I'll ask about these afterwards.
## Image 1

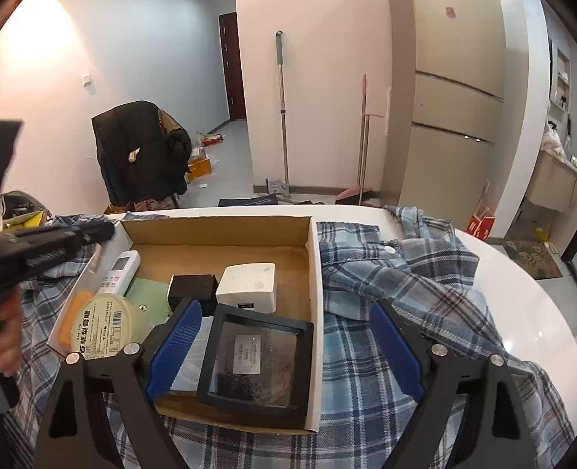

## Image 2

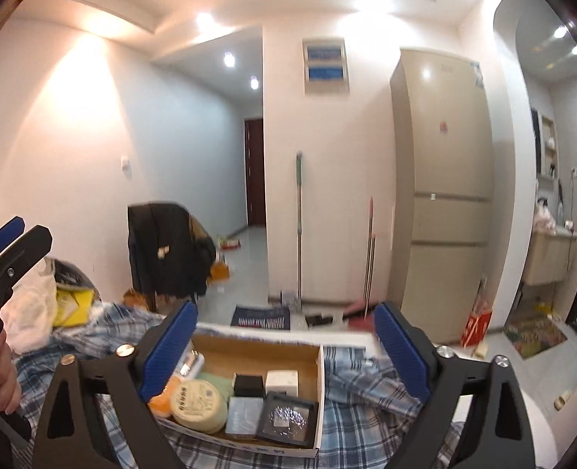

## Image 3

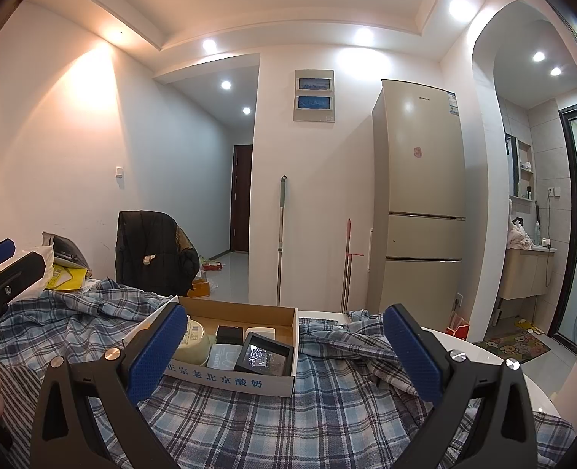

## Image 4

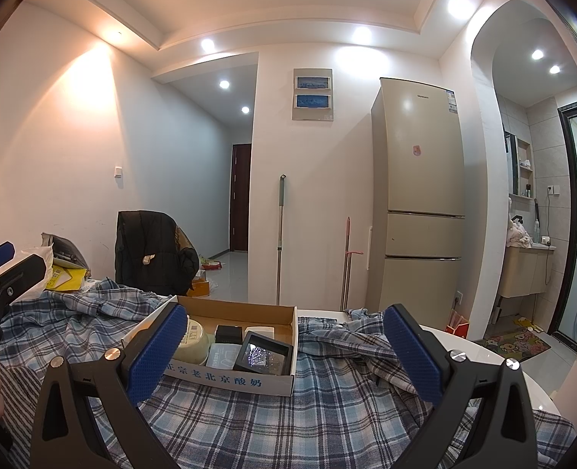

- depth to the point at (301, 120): 1671 mm
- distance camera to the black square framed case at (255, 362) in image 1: 144 mm
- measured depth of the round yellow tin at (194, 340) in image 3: 254 mm
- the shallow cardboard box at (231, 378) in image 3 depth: 231 mm
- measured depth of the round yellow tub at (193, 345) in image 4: 247 mm
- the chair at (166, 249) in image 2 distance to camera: 1385 mm
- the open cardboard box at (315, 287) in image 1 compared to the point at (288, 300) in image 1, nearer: the open cardboard box at (315, 287) in image 1
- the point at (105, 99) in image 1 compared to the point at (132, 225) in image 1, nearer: the point at (132, 225) in image 1
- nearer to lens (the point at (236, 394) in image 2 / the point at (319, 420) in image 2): the point at (319, 420) in image 2
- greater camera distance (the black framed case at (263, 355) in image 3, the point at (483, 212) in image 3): the point at (483, 212) in image 3
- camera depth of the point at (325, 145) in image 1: 1459 mm
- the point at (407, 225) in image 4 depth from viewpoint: 1174 mm
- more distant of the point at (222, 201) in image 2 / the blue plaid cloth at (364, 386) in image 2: the point at (222, 201) in image 2
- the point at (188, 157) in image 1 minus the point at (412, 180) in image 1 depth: 241 mm
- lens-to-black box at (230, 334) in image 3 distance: 325 mm
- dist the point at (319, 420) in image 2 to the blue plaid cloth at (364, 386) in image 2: 90 mm
